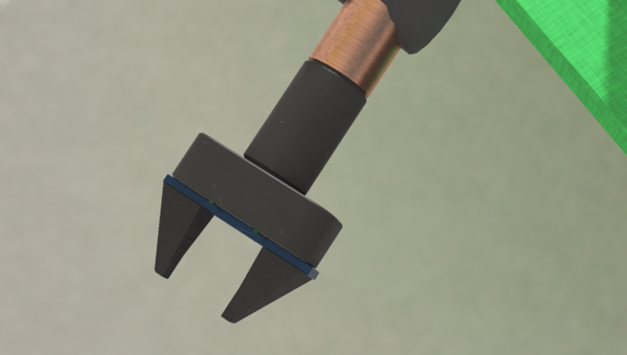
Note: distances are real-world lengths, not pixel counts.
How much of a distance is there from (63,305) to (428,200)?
53.3 cm

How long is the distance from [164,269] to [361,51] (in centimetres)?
18.1

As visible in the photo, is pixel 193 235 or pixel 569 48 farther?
pixel 569 48

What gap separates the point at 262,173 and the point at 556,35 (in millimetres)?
348

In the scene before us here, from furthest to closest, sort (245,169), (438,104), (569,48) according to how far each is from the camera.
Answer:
(438,104) > (569,48) > (245,169)

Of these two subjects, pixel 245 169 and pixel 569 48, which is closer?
pixel 245 169

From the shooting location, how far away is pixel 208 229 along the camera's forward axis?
5.947ft

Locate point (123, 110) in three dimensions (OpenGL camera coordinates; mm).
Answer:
(-279, 98, -1880)

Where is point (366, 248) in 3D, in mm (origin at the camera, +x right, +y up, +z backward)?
(74, -100, -1801)

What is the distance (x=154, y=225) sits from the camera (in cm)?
181.5

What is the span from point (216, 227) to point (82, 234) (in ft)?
0.62

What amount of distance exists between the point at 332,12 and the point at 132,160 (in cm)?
37.8

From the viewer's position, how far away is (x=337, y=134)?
0.79 m

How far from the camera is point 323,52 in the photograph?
789mm

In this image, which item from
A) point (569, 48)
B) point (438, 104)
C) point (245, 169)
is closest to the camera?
point (245, 169)

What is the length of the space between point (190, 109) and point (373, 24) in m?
1.12

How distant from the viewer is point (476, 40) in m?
1.92

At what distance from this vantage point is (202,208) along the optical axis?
0.79m

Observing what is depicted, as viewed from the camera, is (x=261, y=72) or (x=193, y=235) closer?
(x=193, y=235)

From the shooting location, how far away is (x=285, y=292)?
0.79 meters

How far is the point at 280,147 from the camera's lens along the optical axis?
77.7 cm

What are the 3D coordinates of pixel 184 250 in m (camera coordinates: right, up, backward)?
(-0.081, -0.046, -0.800)

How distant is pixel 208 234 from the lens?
181.0 cm
